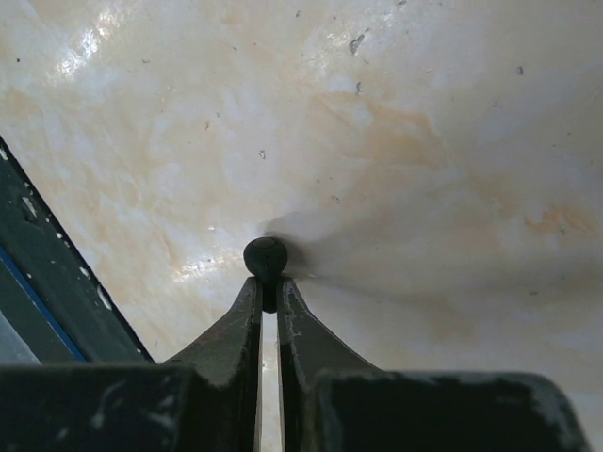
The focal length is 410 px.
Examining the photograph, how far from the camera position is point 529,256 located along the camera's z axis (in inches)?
4.61

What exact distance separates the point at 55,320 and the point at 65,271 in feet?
0.174

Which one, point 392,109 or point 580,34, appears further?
point 392,109

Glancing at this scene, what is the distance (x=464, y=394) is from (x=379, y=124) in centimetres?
9.4

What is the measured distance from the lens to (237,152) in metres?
0.141

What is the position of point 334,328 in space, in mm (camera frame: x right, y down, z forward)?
(12, 40, 160)

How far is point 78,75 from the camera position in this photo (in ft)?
0.507

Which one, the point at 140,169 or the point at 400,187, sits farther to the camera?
the point at 140,169

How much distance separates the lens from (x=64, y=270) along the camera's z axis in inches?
8.83

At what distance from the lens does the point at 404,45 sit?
0.105m

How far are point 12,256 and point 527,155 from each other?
27.4 centimetres

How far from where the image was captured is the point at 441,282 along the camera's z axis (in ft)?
0.433

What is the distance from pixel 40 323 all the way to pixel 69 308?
35 mm

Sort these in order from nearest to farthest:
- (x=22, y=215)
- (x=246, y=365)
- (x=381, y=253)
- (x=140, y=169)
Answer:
(x=246, y=365) → (x=381, y=253) → (x=140, y=169) → (x=22, y=215)

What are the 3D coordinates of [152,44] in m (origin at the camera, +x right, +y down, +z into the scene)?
(-0.051, -0.061, 0.135)

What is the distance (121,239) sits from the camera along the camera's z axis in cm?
19.1

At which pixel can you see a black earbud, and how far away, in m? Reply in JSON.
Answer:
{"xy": [266, 255], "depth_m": 0.143}

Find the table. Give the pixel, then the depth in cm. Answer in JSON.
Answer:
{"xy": [468, 140], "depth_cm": 10.9}

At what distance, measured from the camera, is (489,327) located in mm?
132
